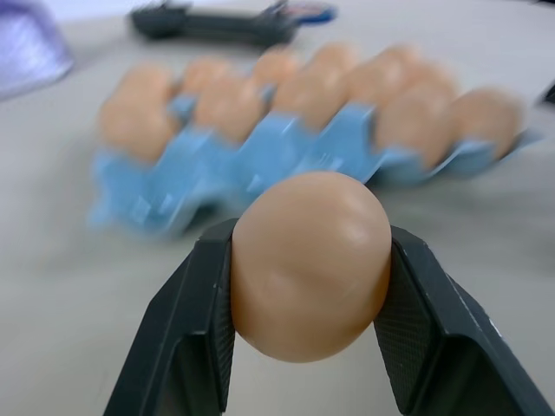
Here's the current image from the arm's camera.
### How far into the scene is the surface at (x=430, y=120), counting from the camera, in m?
0.184 m.

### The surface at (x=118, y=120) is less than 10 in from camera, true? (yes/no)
Yes.

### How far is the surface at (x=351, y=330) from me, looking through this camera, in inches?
2.9 in.

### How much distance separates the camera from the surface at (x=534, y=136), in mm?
194 mm.

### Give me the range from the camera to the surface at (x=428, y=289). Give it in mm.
65 mm.

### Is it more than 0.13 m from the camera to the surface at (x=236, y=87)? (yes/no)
Yes.

